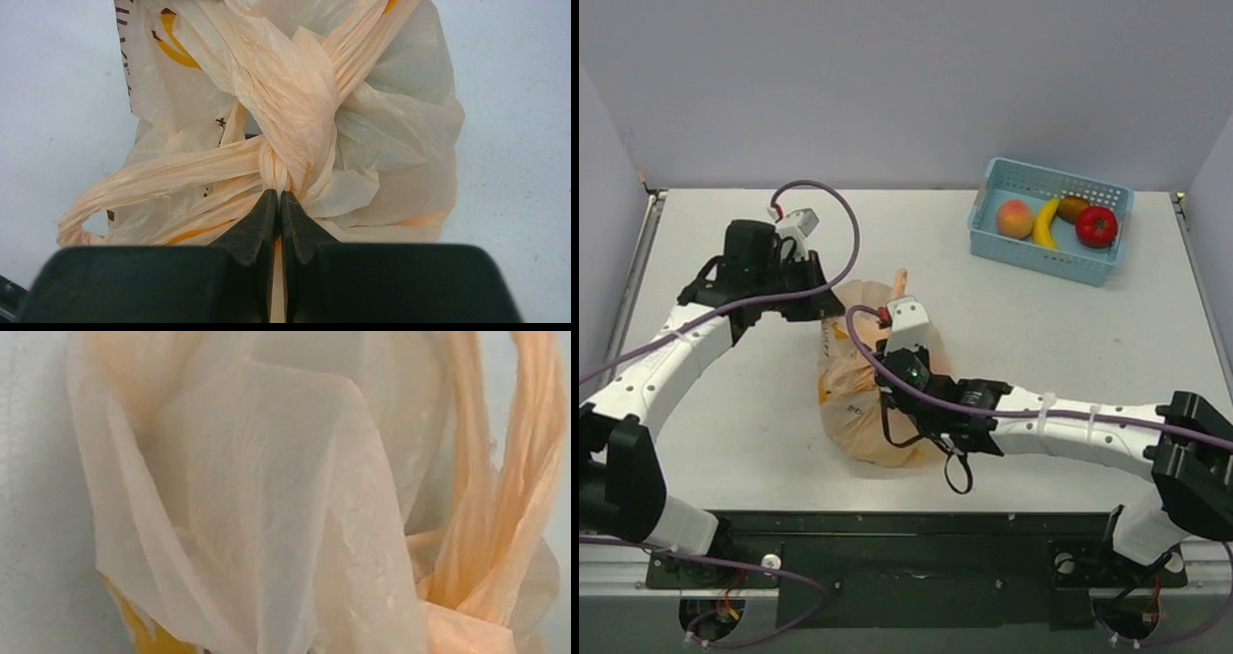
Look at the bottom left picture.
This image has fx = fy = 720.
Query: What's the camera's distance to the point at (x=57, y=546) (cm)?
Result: 28.7 centimetres.
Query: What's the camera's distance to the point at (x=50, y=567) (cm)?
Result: 28.6 centimetres.
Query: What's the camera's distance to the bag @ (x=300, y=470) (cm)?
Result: 15.0 centimetres.
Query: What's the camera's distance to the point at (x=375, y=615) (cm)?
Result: 14.7 centimetres.
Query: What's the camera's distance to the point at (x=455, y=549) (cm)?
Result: 17.4 centimetres.
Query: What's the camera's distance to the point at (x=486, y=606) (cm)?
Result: 16.8 centimetres.
